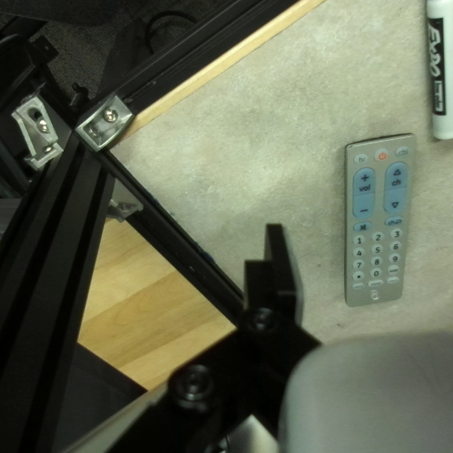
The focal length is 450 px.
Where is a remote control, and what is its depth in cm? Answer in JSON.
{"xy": [378, 156], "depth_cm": 30.7}
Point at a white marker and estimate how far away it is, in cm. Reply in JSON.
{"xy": [449, 77], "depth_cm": 28.0}
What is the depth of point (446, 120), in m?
0.30
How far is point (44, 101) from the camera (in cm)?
25.8
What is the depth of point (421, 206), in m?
0.36
